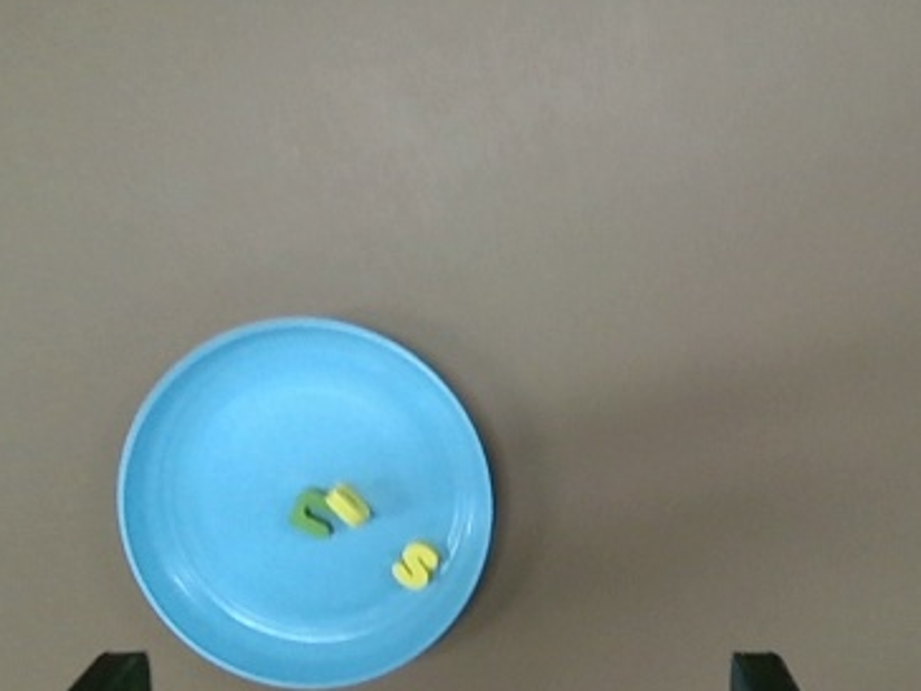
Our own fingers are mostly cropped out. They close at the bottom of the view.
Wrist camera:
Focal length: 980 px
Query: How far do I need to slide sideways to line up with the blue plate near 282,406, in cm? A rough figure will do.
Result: That's 11 centimeters left.
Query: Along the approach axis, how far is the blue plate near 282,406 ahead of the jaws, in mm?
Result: 364 millimeters more.
